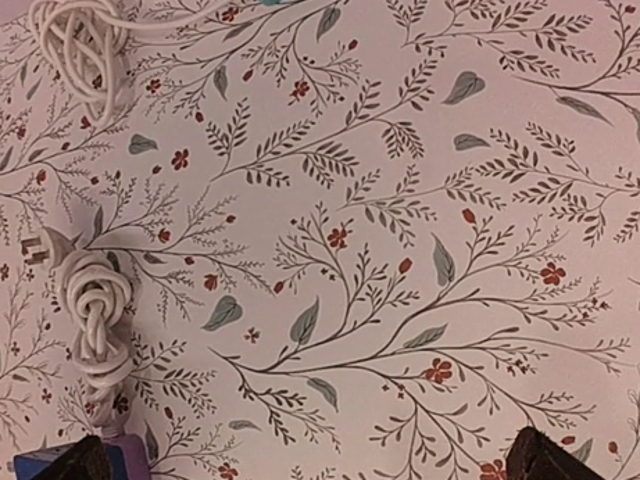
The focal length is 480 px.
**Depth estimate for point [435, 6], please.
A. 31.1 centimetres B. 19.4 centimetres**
A. 31.1 centimetres

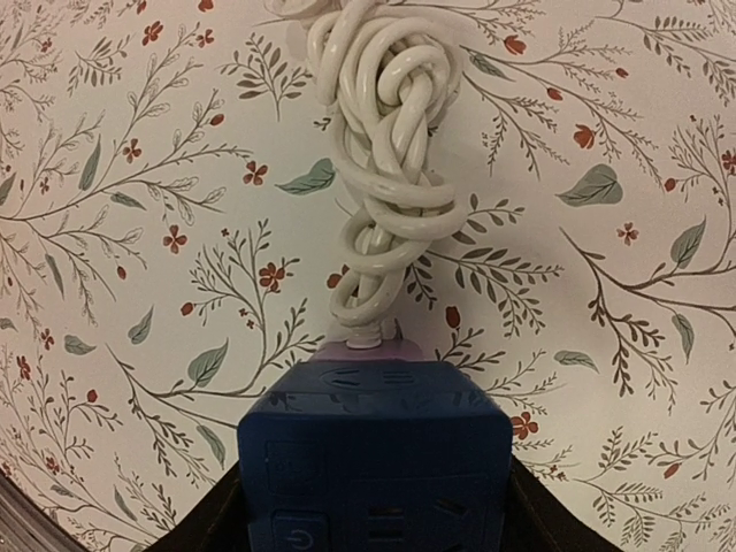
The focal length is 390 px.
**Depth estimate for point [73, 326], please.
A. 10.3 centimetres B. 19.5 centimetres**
B. 19.5 centimetres

